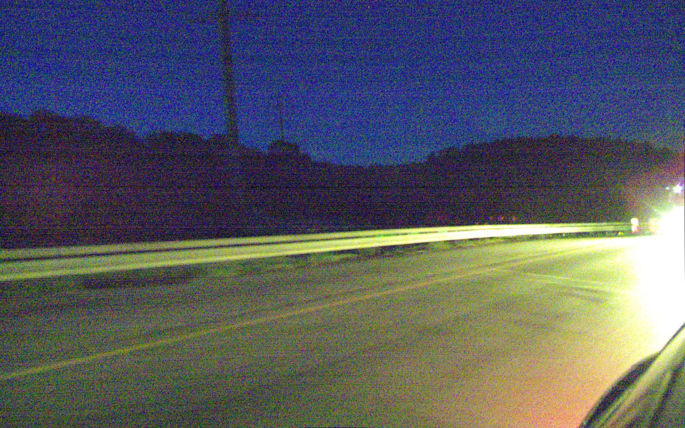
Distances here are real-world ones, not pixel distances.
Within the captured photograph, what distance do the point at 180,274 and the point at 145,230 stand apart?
38.7 metres

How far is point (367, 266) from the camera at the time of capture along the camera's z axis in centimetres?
996

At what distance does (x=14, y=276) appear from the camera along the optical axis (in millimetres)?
6293

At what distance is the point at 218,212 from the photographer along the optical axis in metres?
54.5

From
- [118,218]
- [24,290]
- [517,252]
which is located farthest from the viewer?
[118,218]

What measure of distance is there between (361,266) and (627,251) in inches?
421

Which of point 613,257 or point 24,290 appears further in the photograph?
point 613,257

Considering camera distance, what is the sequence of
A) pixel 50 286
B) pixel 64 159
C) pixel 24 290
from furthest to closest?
pixel 64 159 > pixel 50 286 > pixel 24 290

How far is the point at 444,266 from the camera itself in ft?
32.5

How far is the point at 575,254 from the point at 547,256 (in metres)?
1.40

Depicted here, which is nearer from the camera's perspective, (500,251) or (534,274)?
(534,274)

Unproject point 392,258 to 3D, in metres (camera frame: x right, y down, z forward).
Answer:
(1.79, 1.53, 11.56)

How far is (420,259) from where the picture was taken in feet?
37.2

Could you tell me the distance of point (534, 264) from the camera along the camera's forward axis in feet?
33.1

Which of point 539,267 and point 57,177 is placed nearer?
point 539,267

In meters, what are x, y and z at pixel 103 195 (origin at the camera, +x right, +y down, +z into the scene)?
(-51.88, -3.03, 78.51)

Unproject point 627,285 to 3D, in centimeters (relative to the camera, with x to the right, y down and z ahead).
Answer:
(593, 149, 724)

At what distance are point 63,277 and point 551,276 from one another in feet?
35.3

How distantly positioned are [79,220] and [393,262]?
127 feet

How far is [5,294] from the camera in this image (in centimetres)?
653

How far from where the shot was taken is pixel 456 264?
1024 centimetres

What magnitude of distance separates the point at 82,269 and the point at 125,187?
8395 centimetres

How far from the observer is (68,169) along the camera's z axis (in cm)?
7040
